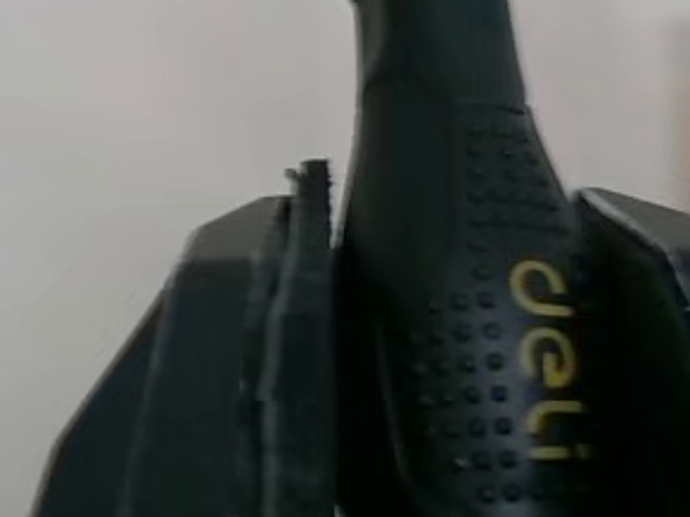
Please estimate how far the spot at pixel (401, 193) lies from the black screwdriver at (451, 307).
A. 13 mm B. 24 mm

A

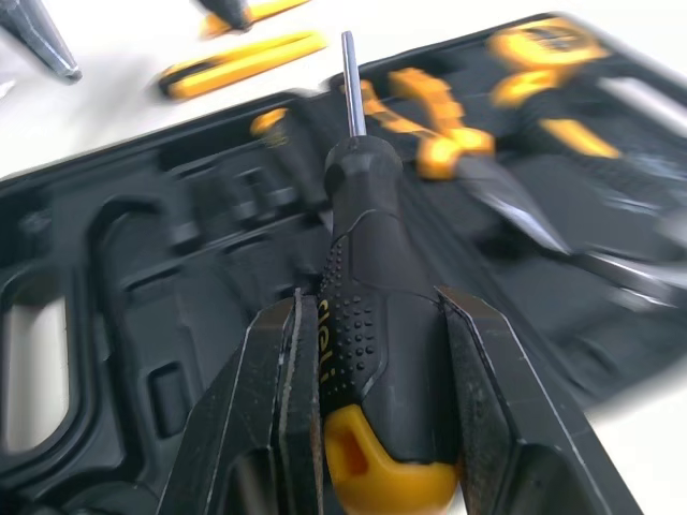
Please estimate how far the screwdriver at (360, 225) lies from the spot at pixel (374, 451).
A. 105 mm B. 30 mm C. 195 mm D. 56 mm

D

